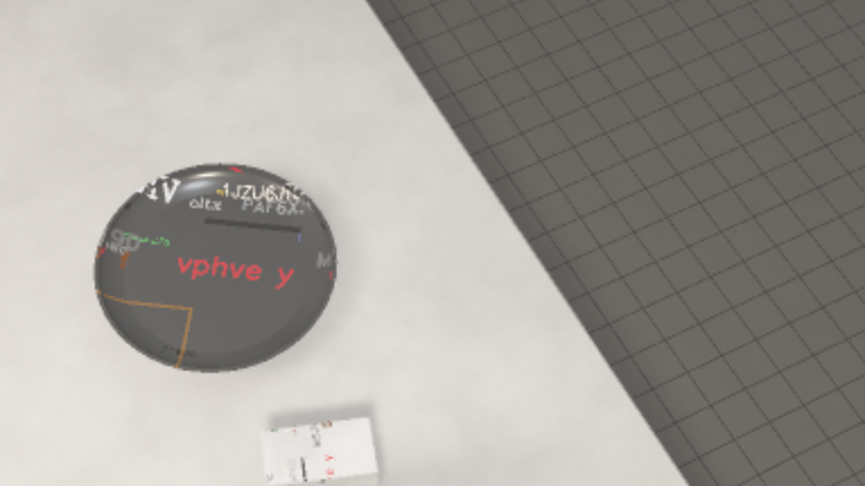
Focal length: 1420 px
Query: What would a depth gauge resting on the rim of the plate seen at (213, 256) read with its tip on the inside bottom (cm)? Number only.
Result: 0.9
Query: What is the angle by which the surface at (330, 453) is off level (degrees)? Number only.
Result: 0
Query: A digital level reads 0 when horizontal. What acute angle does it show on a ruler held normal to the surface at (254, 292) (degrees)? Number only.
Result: 90
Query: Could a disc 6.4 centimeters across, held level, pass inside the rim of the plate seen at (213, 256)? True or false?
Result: True
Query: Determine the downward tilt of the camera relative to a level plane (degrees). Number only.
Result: 58
